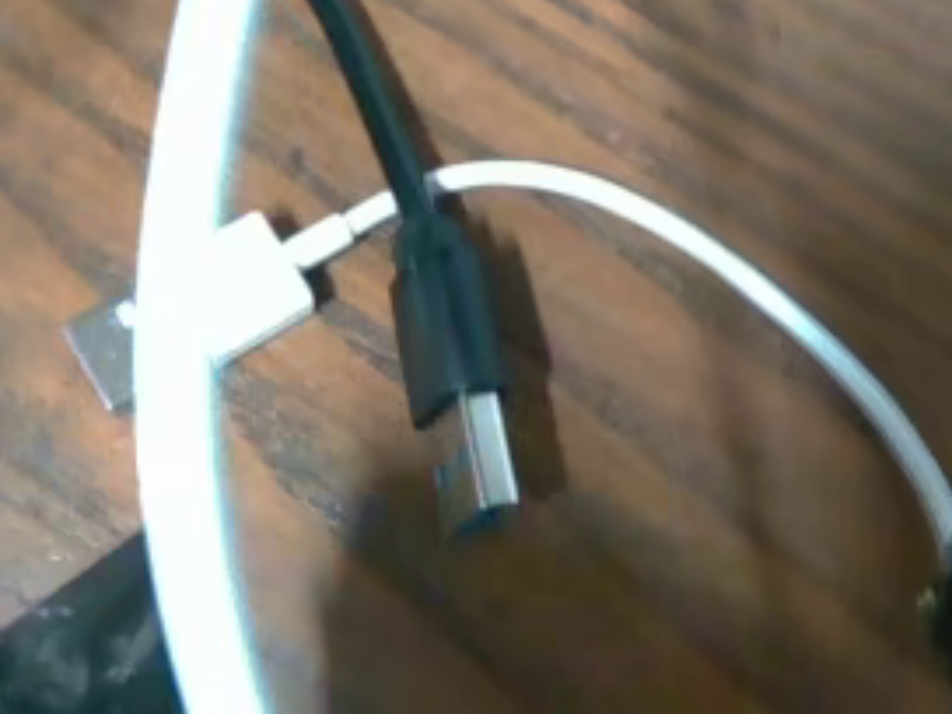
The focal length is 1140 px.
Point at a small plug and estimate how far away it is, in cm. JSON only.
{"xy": [442, 295], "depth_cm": 13.3}
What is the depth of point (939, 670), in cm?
8.4
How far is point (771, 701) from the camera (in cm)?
12.5
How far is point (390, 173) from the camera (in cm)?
14.4
